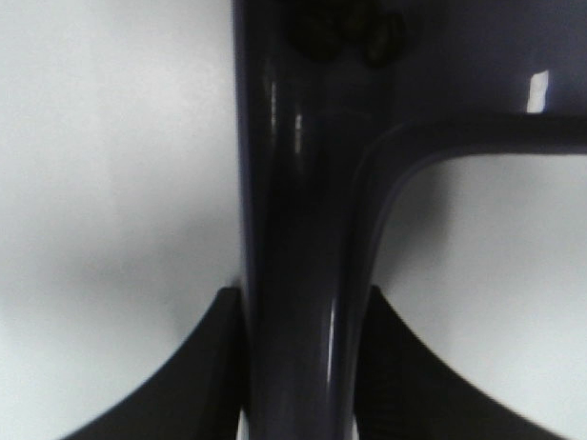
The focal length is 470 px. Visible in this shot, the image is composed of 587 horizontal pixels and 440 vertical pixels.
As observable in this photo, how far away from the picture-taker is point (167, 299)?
12.3cm

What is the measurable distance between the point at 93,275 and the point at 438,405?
3.38 inches

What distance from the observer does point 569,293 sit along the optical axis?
0.128m

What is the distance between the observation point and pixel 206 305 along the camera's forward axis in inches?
4.91

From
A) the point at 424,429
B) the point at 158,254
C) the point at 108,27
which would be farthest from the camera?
the point at 158,254

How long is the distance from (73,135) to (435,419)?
0.298 feet

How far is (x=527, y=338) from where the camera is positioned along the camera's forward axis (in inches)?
5.31

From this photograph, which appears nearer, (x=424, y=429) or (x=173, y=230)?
(x=424, y=429)

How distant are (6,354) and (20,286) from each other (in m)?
0.023

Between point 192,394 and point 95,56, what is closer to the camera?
point 192,394

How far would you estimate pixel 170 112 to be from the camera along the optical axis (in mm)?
102

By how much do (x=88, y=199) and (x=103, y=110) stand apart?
2.2 centimetres

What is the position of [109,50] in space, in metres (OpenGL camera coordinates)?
(-0.038, 0.035, -0.096)

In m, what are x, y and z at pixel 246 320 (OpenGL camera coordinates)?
(-0.011, -0.023, -0.110)

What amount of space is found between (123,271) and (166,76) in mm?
51

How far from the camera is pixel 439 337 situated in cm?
13.4

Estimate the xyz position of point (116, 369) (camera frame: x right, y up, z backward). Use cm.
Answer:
(-4.8, -4.1, -13.2)

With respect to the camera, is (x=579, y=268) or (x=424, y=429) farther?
(x=579, y=268)

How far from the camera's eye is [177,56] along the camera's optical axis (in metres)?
0.097

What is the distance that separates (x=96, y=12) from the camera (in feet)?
0.304

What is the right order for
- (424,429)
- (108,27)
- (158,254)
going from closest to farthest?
(424,429) < (108,27) < (158,254)

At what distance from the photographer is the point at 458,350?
0.446 ft
